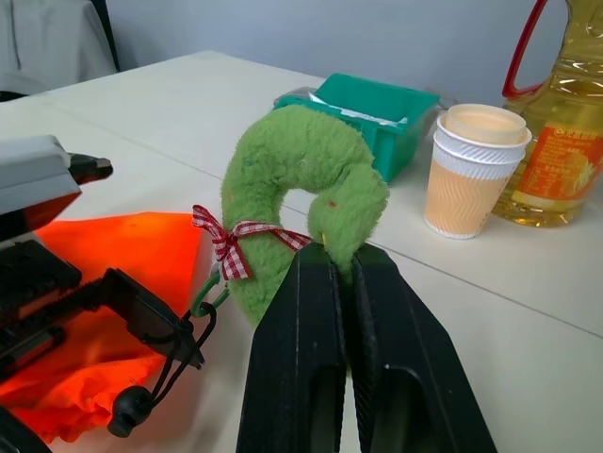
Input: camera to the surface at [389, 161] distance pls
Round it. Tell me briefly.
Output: Roughly 39 centimeters.
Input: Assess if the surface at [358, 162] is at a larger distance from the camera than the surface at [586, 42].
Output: no
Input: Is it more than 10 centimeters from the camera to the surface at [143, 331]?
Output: yes
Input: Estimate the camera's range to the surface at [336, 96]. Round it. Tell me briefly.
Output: Its depth is about 50 centimeters.
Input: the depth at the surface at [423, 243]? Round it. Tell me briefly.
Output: Roughly 33 centimeters.
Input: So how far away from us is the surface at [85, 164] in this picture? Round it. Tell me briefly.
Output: Approximately 18 centimeters.
